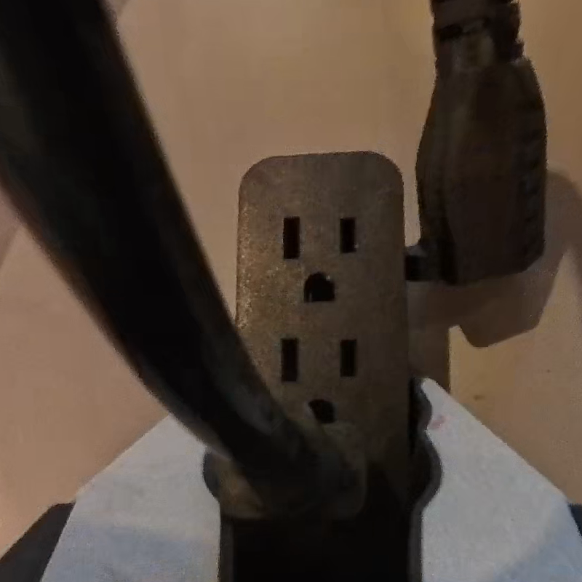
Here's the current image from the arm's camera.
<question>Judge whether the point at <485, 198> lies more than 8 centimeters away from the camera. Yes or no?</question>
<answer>yes</answer>
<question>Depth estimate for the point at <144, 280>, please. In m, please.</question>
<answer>approximately 0.044 meters</answer>
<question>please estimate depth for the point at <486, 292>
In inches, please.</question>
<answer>approximately 6.3 inches</answer>
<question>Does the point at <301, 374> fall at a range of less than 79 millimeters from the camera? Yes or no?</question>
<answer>no</answer>
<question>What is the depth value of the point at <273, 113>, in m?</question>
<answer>approximately 0.210 meters</answer>
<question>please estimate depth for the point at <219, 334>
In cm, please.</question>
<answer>approximately 5.3 centimeters</answer>
